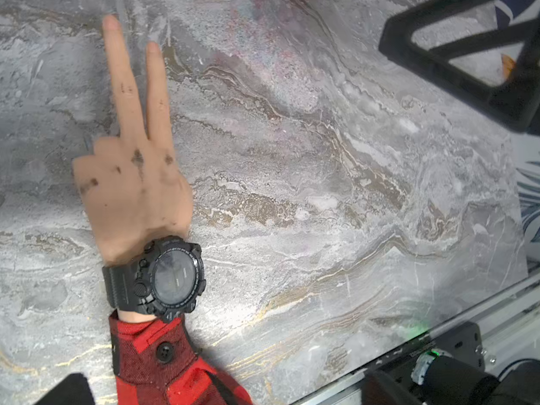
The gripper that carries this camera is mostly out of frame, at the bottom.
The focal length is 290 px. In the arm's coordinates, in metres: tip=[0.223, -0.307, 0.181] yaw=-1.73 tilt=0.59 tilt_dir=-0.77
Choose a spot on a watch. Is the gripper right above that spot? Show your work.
Watch: pixel (157, 285)
Where the gripper would land: (170, 308)
Error right in the image ≈ -0.009 m
Error up in the image ≈ 0.016 m
Image right, in the arm's axes = (cos(yaw), sin(yaw)) = (cos(-1.73), sin(-1.73)) = (-0.159, -0.987)
Image up, in the arm's axes = (-sin(yaw), cos(yaw)) = (0.987, -0.159)
Move = error right × image right + error up × image up = -0.009 × (-0.159, -0.987) + 0.016 × (0.987, -0.159) = (0.017, 0.006) m
New position = tip + move = (0.223, -0.307) + (0.017, 0.006) = (0.240, -0.301) m
Length of the move = √(0.017² + 0.006²) = 0.018 m
Lined up (within 0.02 m)? 0.018 < 0.02, so yes
